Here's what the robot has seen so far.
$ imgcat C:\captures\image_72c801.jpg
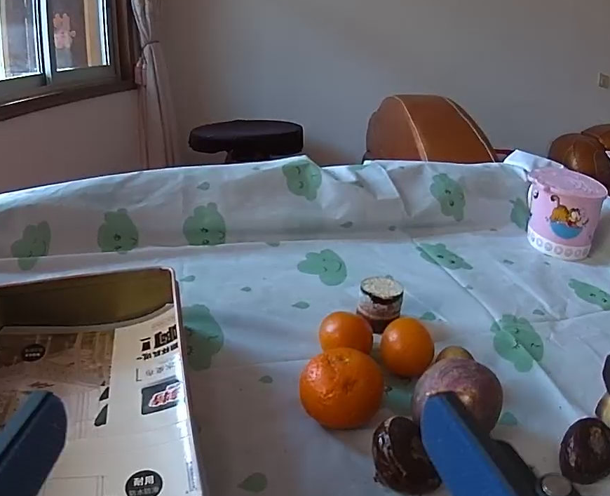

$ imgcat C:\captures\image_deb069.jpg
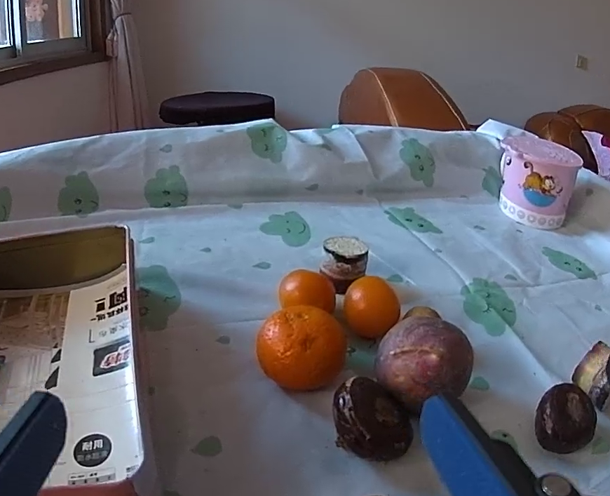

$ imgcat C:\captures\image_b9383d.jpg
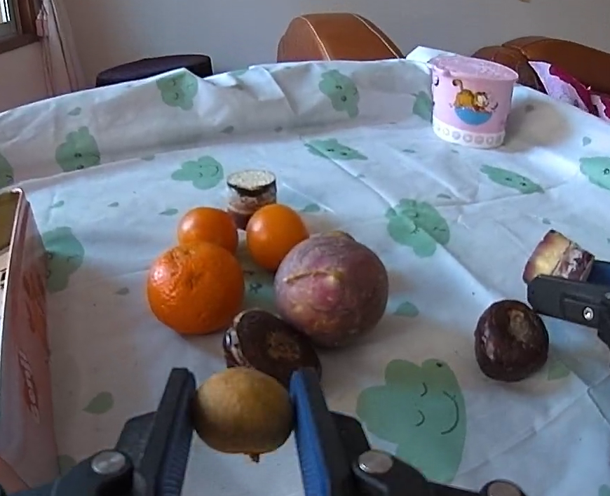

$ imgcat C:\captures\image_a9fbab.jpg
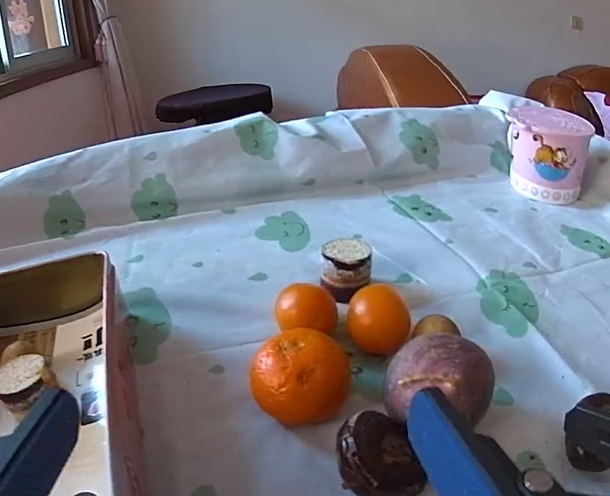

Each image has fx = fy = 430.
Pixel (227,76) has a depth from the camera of 2.3 m.
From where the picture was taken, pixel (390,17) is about 2.2 m away.
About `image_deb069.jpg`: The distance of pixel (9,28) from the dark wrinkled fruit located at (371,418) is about 2.0 m.
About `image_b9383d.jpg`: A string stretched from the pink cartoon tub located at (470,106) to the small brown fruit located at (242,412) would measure 0.4 m.
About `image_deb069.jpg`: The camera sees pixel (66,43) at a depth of 1.7 m.
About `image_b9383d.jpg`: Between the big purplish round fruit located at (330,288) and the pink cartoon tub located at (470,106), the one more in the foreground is the big purplish round fruit.
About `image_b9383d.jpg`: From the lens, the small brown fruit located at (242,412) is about 0.1 m away.
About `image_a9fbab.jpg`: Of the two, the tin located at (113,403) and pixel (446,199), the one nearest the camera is the tin located at (113,403).
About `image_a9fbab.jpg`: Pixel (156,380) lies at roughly 0.2 m from the camera.
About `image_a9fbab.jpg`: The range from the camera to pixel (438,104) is 1.2 m.
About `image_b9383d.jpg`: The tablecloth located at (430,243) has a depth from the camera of 0.3 m.
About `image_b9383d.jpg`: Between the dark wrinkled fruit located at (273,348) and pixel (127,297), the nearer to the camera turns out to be the dark wrinkled fruit located at (273,348).
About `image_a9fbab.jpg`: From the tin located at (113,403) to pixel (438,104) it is 1.3 m.
